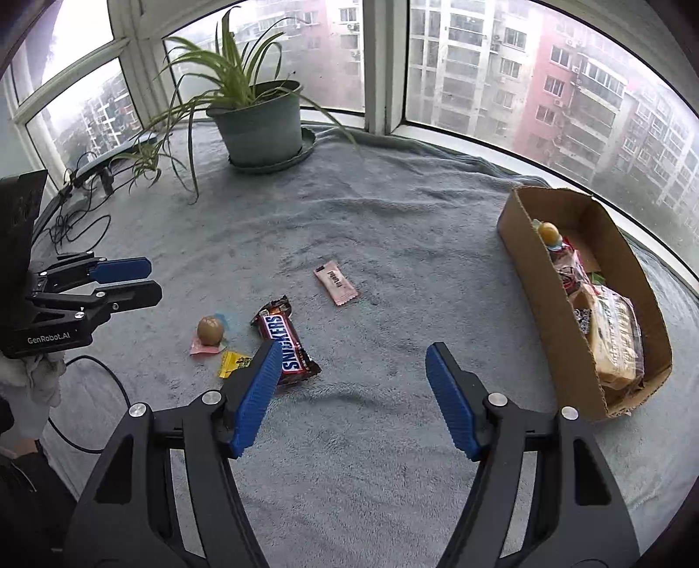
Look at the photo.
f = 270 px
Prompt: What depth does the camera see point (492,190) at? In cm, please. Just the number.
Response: 33.3

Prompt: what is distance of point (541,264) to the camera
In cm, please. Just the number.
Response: 20.2

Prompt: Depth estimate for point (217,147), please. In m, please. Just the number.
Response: 0.448

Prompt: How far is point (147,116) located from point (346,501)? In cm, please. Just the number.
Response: 99.7

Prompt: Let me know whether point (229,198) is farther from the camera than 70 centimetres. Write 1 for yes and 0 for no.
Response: 0

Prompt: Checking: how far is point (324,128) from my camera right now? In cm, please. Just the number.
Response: 43.1

